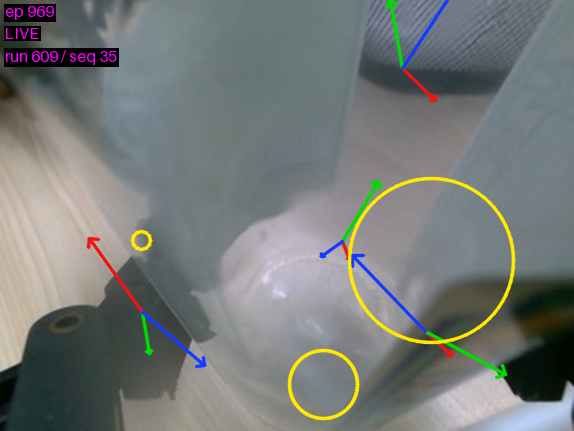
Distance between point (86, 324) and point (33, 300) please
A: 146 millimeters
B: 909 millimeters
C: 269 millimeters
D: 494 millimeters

A

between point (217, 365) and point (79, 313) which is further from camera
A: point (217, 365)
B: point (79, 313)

A

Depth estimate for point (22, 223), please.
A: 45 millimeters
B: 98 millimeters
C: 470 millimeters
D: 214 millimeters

D

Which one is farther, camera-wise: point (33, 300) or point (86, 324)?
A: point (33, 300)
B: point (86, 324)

A

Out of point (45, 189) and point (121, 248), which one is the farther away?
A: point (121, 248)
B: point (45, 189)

B

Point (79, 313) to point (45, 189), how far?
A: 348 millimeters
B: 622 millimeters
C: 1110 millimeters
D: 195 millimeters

D

